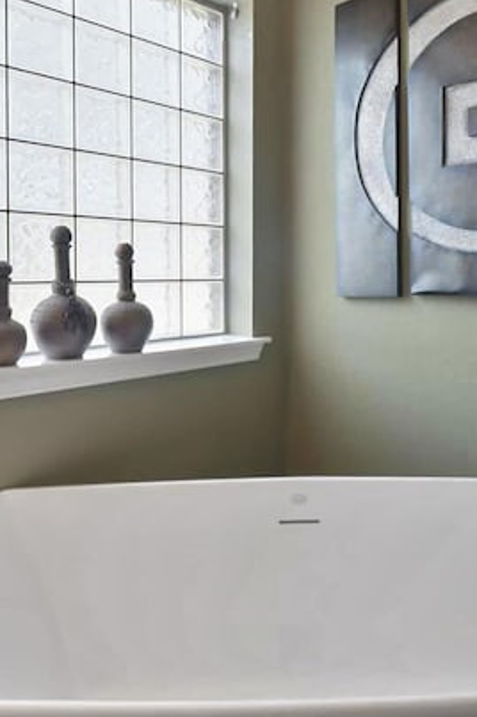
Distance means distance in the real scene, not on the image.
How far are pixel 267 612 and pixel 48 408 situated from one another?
2.45 ft

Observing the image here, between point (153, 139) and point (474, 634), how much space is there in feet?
5.55

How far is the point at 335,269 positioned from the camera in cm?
201

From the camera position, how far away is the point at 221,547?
1.57 m

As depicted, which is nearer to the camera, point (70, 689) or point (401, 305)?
point (70, 689)

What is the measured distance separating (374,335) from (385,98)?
0.73 metres

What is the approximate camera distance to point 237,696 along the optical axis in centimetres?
155

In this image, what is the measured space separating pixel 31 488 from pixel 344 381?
983 millimetres

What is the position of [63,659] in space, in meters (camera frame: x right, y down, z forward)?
(-0.37, 0.65, 1.48)

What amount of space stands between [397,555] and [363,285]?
800 mm

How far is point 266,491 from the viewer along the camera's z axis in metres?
1.58

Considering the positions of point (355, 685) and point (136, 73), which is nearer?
point (355, 685)

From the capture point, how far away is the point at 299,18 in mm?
2027

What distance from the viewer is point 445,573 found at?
4.97ft

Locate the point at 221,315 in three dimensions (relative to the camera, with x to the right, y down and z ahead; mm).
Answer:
(-47, -168, 2229)

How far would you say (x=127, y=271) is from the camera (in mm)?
1786

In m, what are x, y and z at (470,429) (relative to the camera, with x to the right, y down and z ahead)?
(0.67, 0.19, 1.73)

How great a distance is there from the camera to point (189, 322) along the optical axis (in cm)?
218

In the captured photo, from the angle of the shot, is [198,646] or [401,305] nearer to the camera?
[198,646]

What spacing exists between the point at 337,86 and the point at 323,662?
1657mm

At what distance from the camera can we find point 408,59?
1711mm
